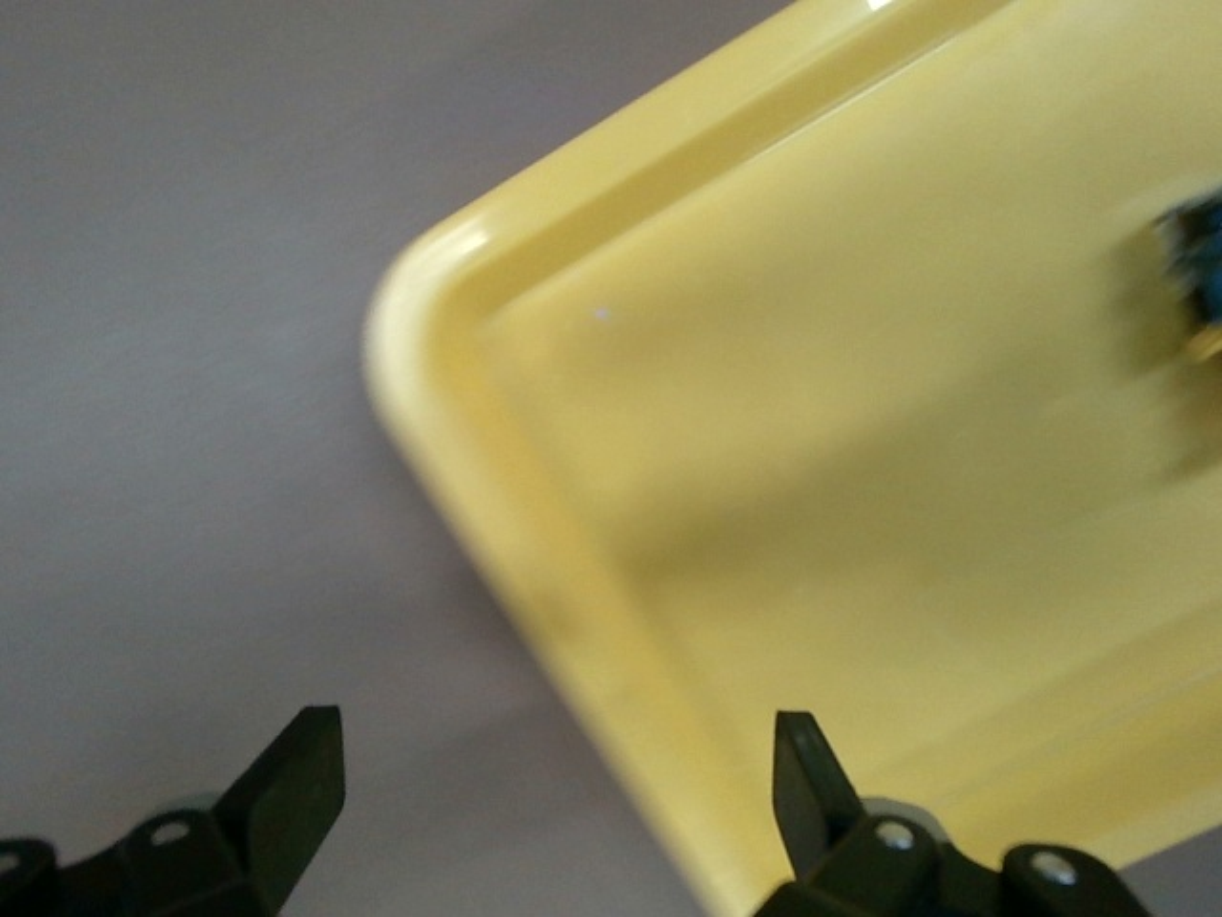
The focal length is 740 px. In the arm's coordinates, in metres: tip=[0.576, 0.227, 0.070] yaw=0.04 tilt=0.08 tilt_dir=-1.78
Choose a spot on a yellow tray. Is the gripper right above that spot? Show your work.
Yellow tray: at (795, 396)
Going straight down, the gripper lands at: (579, 641)
Offset right in the image ≈ 0.065 m
Offset up in the image ≈ 0.065 m
Image right, in the arm's axes = (cos(yaw), sin(yaw)) = (cos(0.04), sin(0.04)) = (0.999, 0.040)
Image up, in the arm's axes = (-sin(yaw), cos(yaw)) = (-0.040, 0.999)
Move = offset right · image right + offset up · image up = 0.065 · (0.999, 0.040) + 0.065 · (-0.040, 0.999) = (0.062, 0.068) m
Goal = tip + move = (0.576, 0.227) + (0.062, 0.068) = (0.638, 0.295) m
Length of the move = √(0.062² + 0.068²) = 0.092 m
Lined up (within 0.02 m)? 0.092 ≥ 0.02, so no
